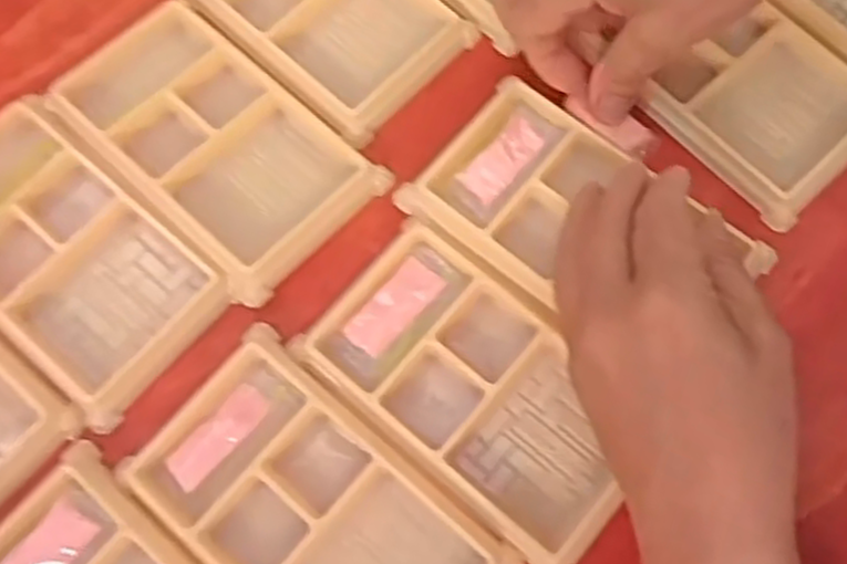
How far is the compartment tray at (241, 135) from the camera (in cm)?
36.6
